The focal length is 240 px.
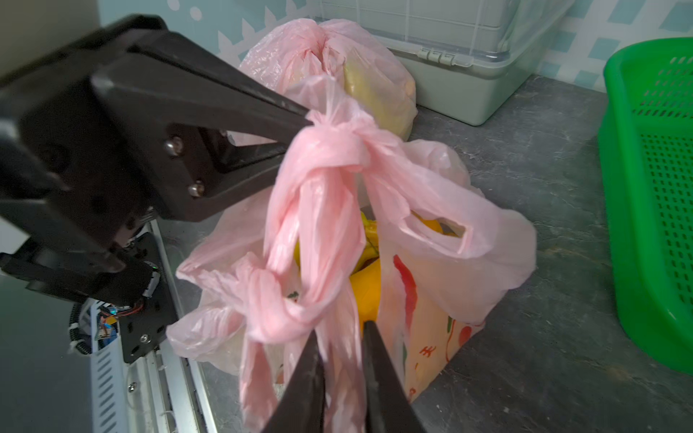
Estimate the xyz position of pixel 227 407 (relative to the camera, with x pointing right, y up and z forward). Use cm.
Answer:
(-12.5, -20.5, 26.9)

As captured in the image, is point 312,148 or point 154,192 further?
point 154,192

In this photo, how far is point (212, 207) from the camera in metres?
0.12

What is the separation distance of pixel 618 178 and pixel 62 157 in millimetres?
438

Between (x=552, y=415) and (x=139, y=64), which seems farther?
(x=552, y=415)

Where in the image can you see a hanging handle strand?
[339, 377]

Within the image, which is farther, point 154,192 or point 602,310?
point 602,310

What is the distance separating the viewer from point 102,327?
35.3cm

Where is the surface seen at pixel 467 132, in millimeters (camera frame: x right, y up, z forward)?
(218, 124, 417)

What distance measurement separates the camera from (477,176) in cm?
36.6

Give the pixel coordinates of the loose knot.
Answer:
[334,138]

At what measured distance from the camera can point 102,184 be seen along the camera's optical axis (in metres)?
0.09

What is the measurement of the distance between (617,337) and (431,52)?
387 millimetres

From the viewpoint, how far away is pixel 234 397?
272 mm

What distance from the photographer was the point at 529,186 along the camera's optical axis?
0.34 m

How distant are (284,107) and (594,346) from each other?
34.2cm

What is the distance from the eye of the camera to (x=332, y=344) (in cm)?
7.7

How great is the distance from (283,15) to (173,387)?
707mm

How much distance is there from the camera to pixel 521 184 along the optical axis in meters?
0.34
